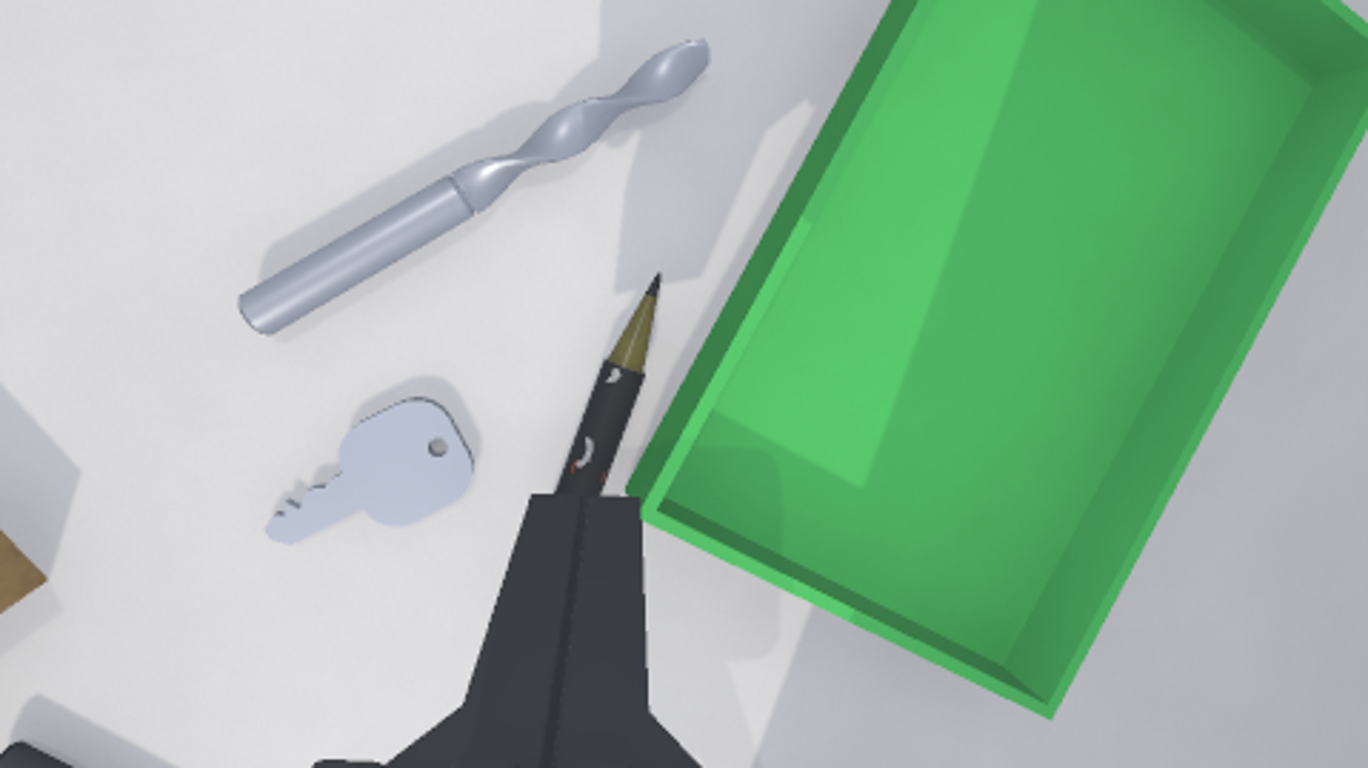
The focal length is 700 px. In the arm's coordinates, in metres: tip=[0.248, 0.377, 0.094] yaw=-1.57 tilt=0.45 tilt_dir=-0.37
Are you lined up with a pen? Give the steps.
Pen: at (609, 406)
Spot straight below the gripper: (576, 480)
Offset right in the picture ≈ 0.006 m
Offset up in the picture ≈ 0.015 m
Picture right, in the arm's axes = (cos(yaw), sin(yaw)) = (cos(-1.57), sin(-1.57)) = (0.001, -1.000)
Picture up, in the arm's axes = (-sin(yaw), cos(yaw)) = (1.000, 0.001)
Move = offset right · picture right + offset up · picture up = 0.006 · (0.001, -1.000) + 0.015 · (1.000, 0.001) = (0.015, -0.006) m
New position = tip + move = (0.248, 0.377) + (0.015, -0.006) = (0.263, 0.371) m
Distance to move = √(0.015² + (-0.006)²) = 0.016 m
Lined up (within 0.02 m)? 0.016 < 0.02, so yes
